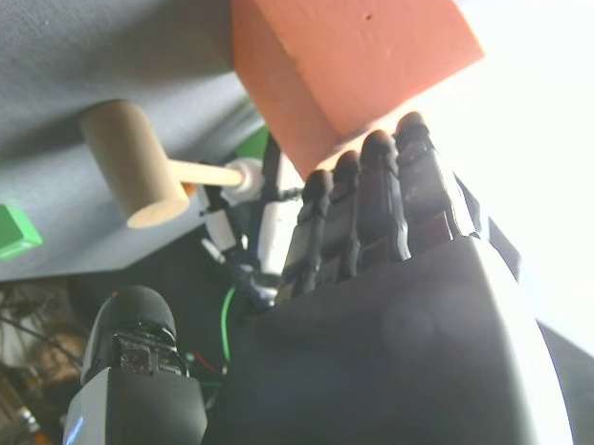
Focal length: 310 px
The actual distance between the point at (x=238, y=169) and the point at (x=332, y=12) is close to 0.186 metres.
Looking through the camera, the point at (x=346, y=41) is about 0.162 metres away.
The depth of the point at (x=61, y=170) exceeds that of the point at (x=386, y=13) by 0.083 metres.
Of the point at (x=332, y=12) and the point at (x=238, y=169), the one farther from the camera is the point at (x=238, y=169).
